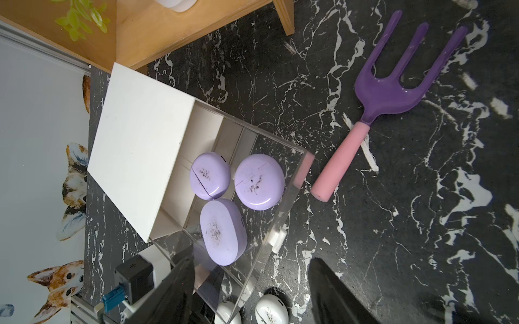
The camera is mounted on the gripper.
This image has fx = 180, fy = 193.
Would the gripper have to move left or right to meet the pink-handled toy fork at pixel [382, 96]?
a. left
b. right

b. right

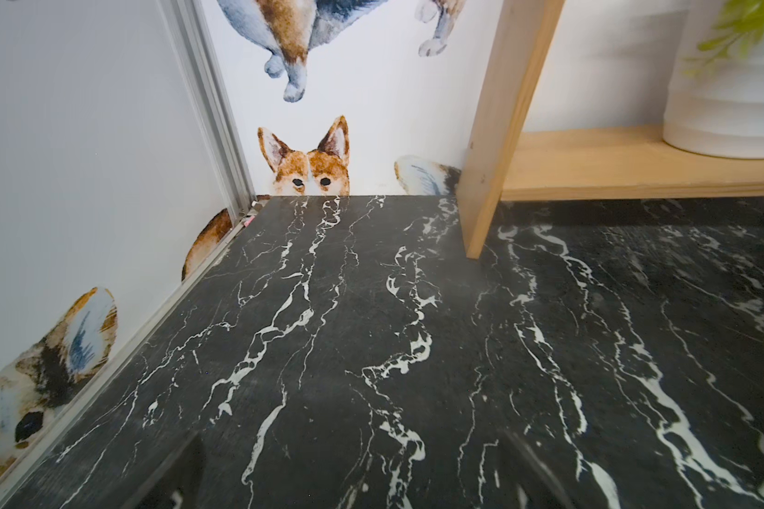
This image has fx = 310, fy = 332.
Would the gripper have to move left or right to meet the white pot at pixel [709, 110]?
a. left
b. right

b. right

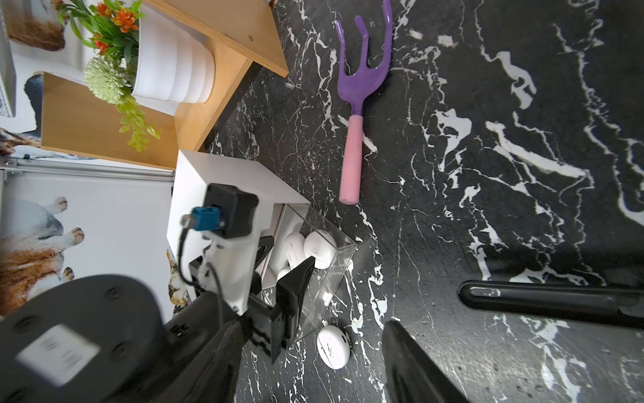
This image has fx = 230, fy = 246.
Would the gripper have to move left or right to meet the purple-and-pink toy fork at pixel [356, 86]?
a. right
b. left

a. right

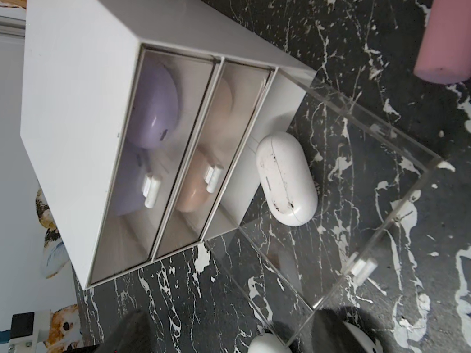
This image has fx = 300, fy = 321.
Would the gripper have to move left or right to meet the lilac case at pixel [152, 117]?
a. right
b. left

b. left

